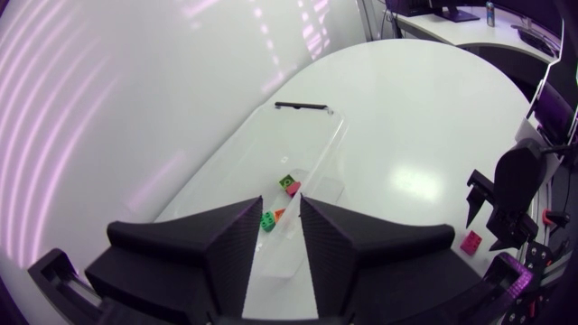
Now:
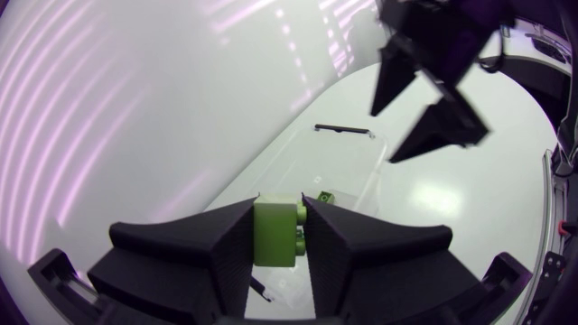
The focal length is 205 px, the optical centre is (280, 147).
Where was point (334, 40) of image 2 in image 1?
[309, 23]
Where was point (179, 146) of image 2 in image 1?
[150, 130]
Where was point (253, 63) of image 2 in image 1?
[223, 46]
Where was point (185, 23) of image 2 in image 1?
[156, 9]
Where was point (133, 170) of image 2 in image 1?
[107, 155]
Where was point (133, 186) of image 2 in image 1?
[108, 171]
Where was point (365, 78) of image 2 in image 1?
[340, 59]
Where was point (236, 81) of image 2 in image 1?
[205, 64]
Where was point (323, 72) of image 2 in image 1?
[297, 55]
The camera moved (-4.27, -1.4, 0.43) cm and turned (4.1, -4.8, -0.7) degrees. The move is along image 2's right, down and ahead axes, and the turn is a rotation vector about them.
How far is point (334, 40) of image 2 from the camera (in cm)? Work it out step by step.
Match in image 1: (309, 23)
Lens distortion: too large to triangulate
Depth ~ 84.7 cm
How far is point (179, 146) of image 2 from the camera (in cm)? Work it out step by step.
Match in image 1: (150, 130)
Lens distortion: too large to triangulate
Depth ~ 54.6 cm
